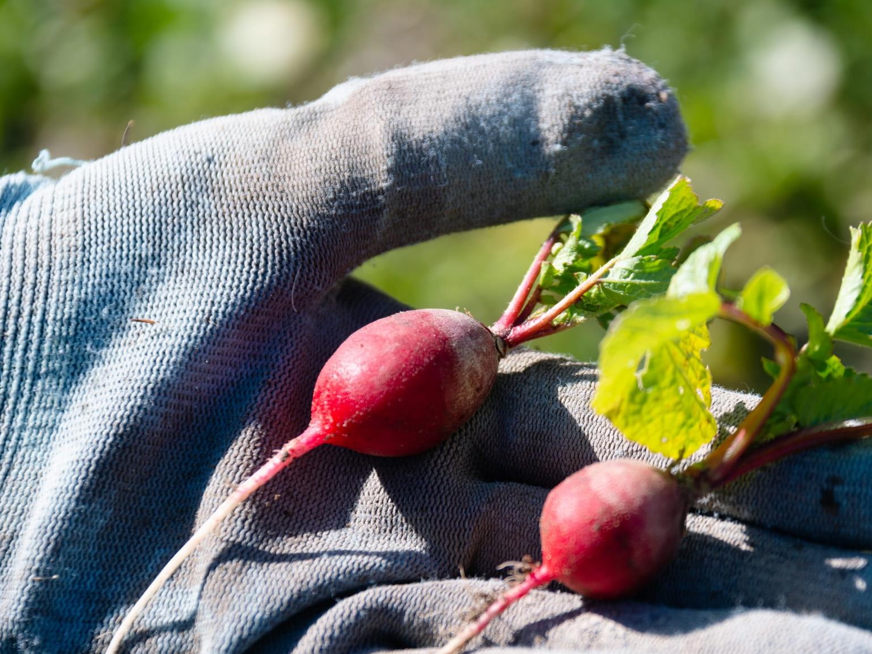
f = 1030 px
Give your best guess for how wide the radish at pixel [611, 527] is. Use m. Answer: 0.024
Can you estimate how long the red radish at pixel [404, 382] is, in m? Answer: 0.041
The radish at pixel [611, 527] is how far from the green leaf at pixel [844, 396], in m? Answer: 0.049
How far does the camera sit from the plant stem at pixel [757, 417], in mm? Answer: 192
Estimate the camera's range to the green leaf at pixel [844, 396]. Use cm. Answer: 18.8
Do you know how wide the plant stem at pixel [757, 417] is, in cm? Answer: 0.3
